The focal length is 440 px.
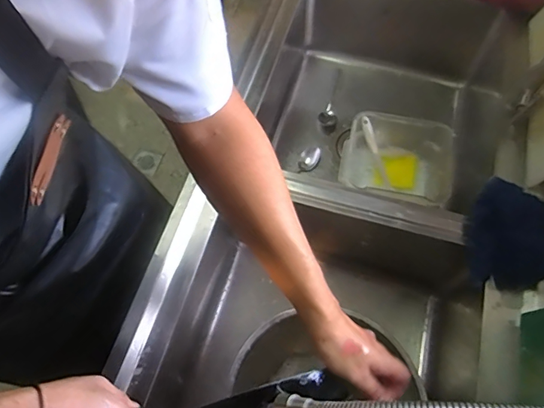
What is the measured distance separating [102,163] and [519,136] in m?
0.674

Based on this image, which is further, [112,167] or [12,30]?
[112,167]

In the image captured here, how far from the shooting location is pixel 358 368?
0.481 metres

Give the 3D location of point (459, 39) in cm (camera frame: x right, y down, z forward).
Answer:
(41.9, -36.6, 99.7)

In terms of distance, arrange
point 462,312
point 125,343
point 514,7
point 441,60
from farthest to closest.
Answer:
point 441,60 → point 514,7 → point 462,312 → point 125,343

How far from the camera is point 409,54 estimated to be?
1105 mm

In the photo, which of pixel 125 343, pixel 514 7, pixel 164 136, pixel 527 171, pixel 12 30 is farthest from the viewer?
pixel 164 136

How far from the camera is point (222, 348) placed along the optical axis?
2.711ft

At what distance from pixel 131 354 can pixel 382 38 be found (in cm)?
93.5

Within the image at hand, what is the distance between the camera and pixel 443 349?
818mm

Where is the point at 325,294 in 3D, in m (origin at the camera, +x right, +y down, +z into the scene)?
(0.059, 0.100, 0.489)

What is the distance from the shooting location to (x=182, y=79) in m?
0.352

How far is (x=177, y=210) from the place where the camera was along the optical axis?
69.6 centimetres

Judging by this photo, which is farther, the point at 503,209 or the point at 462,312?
the point at 462,312

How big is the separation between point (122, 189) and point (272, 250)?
276mm

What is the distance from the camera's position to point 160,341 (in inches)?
24.46

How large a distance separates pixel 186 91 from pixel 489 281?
520mm

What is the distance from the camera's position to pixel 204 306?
32.29 inches

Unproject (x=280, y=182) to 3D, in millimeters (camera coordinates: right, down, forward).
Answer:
(9, -22, 470)

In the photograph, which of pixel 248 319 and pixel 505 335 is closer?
pixel 505 335

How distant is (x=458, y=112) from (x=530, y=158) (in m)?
0.391

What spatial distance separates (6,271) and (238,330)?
44.7 centimetres

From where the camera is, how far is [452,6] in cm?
95.7
